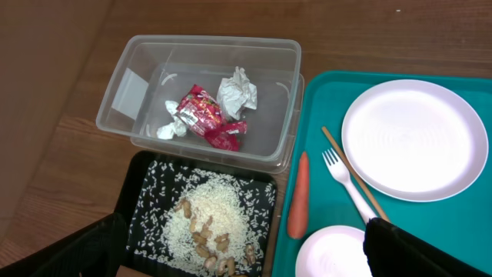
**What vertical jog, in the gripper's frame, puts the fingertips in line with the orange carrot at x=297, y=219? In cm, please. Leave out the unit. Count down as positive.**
19.0

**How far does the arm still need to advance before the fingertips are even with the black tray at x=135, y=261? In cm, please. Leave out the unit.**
21.9

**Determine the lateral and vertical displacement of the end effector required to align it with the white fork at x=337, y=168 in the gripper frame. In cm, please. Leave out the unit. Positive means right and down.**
[13.9, 13.8]

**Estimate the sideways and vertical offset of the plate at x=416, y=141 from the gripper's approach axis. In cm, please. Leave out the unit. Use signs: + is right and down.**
[25.4, 9.5]

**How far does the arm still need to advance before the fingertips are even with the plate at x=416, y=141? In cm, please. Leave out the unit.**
26.2

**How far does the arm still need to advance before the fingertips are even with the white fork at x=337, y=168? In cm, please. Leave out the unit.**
25.5

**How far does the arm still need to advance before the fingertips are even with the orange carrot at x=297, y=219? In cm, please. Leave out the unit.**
20.1

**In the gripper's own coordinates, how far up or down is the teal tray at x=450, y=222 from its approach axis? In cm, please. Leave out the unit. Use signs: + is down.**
17.5

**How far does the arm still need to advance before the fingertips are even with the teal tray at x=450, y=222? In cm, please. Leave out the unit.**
18.0

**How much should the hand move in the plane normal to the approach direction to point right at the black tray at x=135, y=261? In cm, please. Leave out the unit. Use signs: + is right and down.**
[-19.1, 30.5]

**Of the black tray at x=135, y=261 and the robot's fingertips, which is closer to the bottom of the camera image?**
the black tray at x=135, y=261

